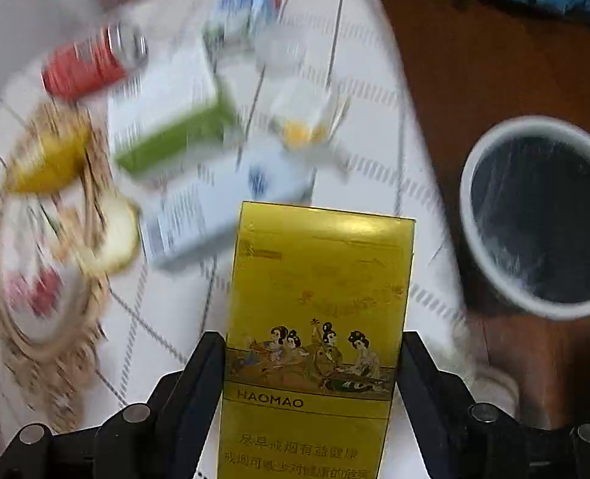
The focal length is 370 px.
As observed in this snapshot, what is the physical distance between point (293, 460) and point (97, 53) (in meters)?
0.360

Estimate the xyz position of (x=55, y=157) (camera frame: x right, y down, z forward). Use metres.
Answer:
(-0.201, -0.069, 0.263)

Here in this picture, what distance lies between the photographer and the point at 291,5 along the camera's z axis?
1.017ft

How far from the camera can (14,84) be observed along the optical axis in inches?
17.48

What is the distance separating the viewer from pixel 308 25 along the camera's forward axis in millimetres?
293

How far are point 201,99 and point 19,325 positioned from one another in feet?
0.880

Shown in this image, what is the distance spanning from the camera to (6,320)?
0.926 feet

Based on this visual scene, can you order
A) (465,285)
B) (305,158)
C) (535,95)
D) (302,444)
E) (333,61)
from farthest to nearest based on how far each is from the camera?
(535,95) > (465,285) > (333,61) > (305,158) > (302,444)

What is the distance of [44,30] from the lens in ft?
2.646

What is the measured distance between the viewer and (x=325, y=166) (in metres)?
0.242

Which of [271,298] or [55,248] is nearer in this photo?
[271,298]

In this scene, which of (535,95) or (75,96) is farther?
(535,95)

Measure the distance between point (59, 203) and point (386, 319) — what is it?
0.324 metres

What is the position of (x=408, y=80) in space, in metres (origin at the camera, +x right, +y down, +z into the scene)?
(0.249, -0.357, 0.758)

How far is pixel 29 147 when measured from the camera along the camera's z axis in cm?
35.7

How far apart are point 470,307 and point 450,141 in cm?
33.0

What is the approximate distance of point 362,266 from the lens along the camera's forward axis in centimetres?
11.1

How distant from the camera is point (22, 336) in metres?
0.270

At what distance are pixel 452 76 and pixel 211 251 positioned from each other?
2.440 ft

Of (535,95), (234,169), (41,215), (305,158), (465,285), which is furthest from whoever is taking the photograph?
(535,95)

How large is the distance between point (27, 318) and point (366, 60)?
36.7 centimetres

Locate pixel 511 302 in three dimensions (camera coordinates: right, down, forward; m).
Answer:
(0.221, 0.064, 0.334)

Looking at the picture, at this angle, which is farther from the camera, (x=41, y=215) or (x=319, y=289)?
(x=41, y=215)
